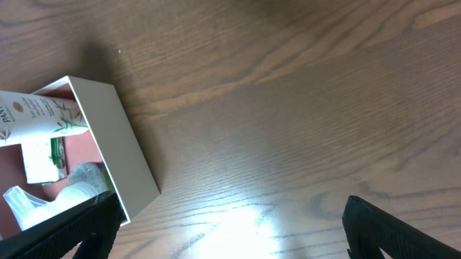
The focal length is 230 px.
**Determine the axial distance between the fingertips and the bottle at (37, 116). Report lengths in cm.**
16.3 cm

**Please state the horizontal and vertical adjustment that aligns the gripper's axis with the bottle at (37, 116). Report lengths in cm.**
Left by 21.0 cm, down by 2.2 cm

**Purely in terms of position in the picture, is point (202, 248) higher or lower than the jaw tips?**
Lower

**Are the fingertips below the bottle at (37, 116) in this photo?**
Yes

